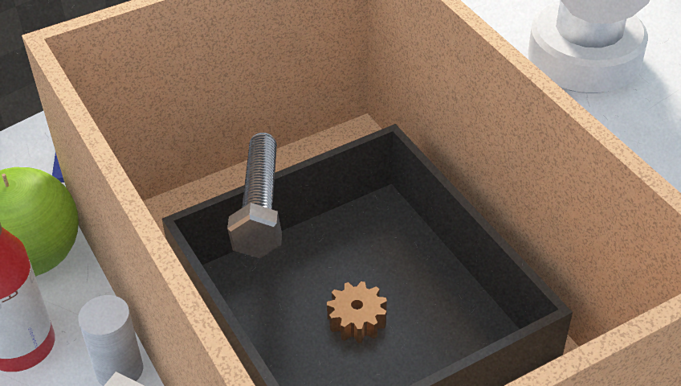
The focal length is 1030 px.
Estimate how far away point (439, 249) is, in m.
0.741
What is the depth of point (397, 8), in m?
0.735
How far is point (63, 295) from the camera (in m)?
0.725
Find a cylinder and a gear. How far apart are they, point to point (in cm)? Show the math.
Cylinder: pixel (110, 338), depth ≈ 63.2 cm
Gear: pixel (356, 312), depth ≈ 68.3 cm
Gap across the image ≈ 15.2 cm
Depth gap = 68.3 − 63.2 = 5.1 cm
Straight-line distance = √(gap across the image² + depth gap²) = √(15.2² + 5.1²) = 16.0 cm
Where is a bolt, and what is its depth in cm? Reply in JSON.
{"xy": [256, 211], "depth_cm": 64.5}
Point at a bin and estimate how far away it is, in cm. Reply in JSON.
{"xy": [386, 245], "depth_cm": 74.5}
